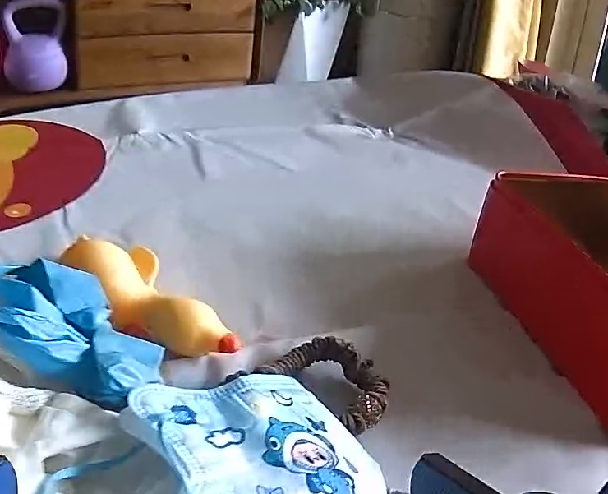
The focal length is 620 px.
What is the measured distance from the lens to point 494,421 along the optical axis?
277 millimetres

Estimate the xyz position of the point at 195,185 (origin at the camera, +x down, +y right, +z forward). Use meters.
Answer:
(-0.045, -0.077, 0.438)

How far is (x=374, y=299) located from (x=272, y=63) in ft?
4.929

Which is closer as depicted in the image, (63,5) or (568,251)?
(568,251)

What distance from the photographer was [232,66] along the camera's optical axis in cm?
165.2

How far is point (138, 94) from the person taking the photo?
5.190 feet

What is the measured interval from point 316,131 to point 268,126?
0.044m

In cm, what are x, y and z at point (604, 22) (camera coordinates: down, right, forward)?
(-66.8, 89.5, 157.1)

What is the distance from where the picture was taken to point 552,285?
1.052 ft

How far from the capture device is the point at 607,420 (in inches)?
10.93

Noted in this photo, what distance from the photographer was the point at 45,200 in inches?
15.63

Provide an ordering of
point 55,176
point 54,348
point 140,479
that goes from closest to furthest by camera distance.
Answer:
point 140,479 → point 54,348 → point 55,176

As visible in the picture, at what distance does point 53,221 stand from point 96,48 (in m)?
1.256

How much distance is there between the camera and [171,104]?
22.62 inches

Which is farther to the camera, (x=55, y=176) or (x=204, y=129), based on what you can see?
(x=204, y=129)

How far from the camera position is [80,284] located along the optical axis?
0.867 feet

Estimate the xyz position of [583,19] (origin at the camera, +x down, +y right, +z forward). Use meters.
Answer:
(-0.677, 0.836, 1.594)

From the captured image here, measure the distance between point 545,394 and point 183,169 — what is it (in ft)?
0.990

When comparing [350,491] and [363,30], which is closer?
[350,491]

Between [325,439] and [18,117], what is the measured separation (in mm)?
454

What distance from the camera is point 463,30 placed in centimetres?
169.7

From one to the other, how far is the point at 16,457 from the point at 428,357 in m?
0.205

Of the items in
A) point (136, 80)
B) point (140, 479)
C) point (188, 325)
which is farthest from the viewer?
point (136, 80)
